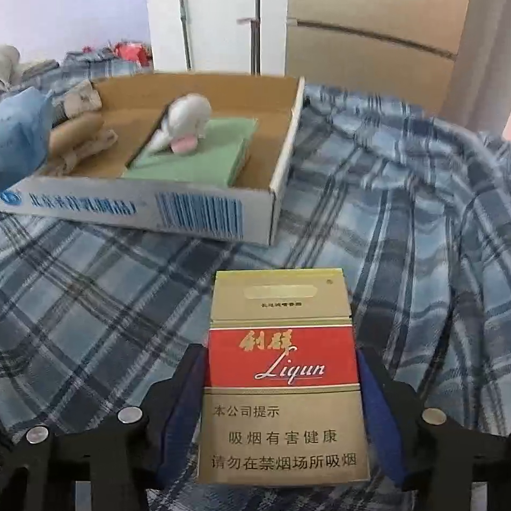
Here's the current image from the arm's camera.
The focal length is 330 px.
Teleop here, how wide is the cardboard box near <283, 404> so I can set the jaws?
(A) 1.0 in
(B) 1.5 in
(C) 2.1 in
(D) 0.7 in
C
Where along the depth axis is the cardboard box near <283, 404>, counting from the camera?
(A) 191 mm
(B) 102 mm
B
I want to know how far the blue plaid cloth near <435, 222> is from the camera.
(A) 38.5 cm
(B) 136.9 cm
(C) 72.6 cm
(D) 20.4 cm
D
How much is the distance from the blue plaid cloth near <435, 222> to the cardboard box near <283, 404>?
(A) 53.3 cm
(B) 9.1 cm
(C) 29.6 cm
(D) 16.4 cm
D
